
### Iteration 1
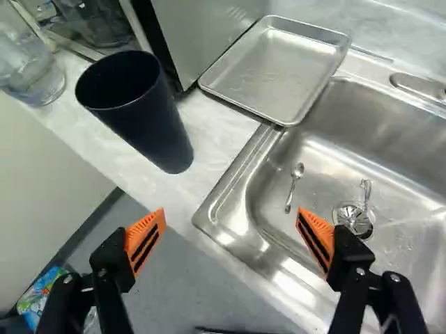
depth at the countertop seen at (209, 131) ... 33.9 cm
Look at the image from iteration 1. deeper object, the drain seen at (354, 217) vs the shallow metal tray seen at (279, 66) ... the drain

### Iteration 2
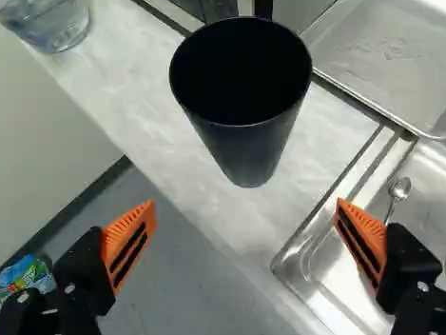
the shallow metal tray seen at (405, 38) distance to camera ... 31.5 cm
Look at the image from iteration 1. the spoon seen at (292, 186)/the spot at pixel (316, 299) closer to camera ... the spot at pixel (316, 299)

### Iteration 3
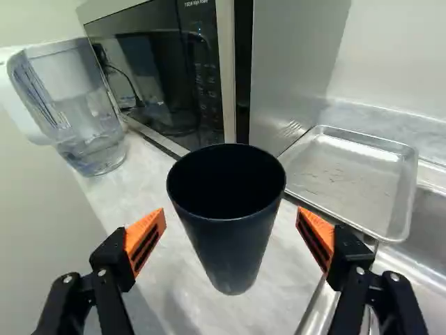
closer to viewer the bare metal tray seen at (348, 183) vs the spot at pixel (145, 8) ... the spot at pixel (145, 8)
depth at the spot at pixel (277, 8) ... 18.1 cm
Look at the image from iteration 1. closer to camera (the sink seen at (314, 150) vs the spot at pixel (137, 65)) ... the spot at pixel (137, 65)
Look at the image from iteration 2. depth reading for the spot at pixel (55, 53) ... 41.5 cm
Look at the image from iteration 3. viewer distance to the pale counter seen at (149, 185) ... 37.1 cm
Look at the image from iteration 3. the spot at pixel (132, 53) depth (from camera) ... 31.0 cm
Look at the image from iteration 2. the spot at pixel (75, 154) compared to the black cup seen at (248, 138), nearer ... the black cup seen at (248, 138)
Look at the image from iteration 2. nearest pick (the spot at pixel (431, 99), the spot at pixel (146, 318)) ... the spot at pixel (431, 99)
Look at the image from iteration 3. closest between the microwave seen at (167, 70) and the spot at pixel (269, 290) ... the spot at pixel (269, 290)
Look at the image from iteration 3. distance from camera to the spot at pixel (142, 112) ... 42.0 cm
